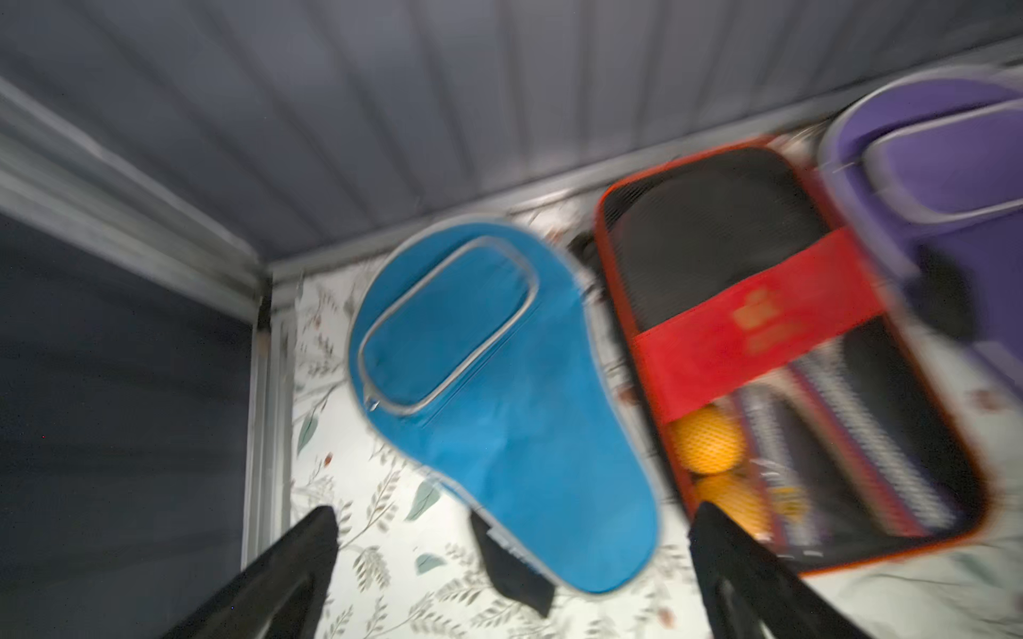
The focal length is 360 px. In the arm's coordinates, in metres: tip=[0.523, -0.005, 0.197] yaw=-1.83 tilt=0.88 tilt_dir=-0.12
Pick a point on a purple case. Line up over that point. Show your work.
Purple case: at (922, 152)
Spot straight below the gripper: (550, 497)
Gap right in the picture: about 0.294 m
Gap up in the picture: about 0.226 m
Picture right, in the arm's axes = (cos(yaw), sin(yaw)) = (cos(-1.83), sin(-1.83)) = (-0.256, -0.967)
Picture up, in the arm's axes = (-sin(yaw), cos(yaw)) = (0.967, -0.256)
Move = gap right * picture right + gap up * picture up = 0.294 * (-0.256, -0.967) + 0.226 * (0.967, -0.256) = (0.143, -0.342) m
Target = tip + move = (0.523, -0.005) + (0.143, -0.342) = (0.666, -0.347) m
Length of the move = sqrt(0.143^2 + (-0.342)^2) = 0.371 m
Lined up before moving (within 0.02 m)? 0.371 >= 0.02, so no
